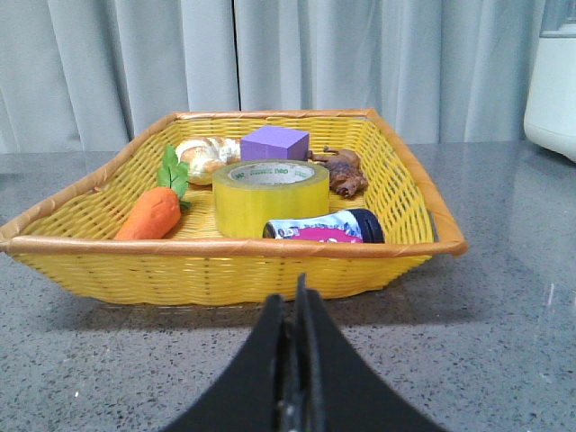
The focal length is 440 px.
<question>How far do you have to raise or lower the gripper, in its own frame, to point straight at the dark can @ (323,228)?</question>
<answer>5.1 centimetres down</answer>
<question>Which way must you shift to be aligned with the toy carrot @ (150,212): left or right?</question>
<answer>left</answer>
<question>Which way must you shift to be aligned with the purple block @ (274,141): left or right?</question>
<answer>left</answer>
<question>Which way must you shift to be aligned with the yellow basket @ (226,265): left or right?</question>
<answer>left</answer>
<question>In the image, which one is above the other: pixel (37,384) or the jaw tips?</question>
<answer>the jaw tips</answer>
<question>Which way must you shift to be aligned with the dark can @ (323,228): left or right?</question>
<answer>right</answer>
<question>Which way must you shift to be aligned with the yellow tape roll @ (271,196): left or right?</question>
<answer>left</answer>
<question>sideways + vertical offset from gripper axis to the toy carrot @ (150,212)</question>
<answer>12.2 centimetres to the left and 7.1 centimetres down</answer>
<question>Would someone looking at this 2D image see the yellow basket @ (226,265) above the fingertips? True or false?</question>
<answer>true</answer>
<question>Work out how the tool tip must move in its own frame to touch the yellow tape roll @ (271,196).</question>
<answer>1.6 centimetres to the left, 5.2 centimetres down and 25.2 centimetres forward</answer>
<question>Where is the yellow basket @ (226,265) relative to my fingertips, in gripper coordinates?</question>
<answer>3.9 centimetres to the left, 5.6 centimetres down and 13.8 centimetres forward</answer>
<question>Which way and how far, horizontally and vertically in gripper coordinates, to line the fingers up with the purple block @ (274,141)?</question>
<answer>1.7 centimetres to the left and 3.4 centimetres down</answer>
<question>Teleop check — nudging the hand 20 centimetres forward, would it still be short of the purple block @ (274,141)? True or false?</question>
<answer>true</answer>
